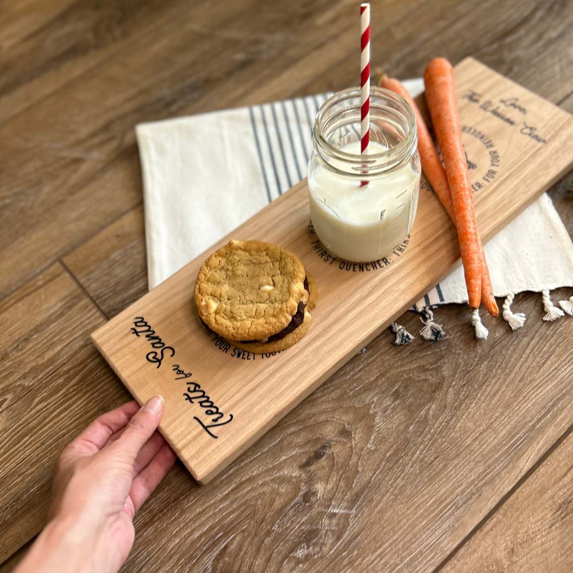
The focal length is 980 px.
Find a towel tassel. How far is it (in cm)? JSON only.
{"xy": [511, 315], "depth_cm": 70.6}
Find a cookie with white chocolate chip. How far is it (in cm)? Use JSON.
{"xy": [254, 295], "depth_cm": 67.1}
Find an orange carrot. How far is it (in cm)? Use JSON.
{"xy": [455, 169], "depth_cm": 72.4}
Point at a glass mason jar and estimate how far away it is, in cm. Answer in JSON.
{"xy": [367, 180], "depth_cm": 65.7}
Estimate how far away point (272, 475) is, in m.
0.67
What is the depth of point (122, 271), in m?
0.78
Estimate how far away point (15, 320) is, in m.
0.76
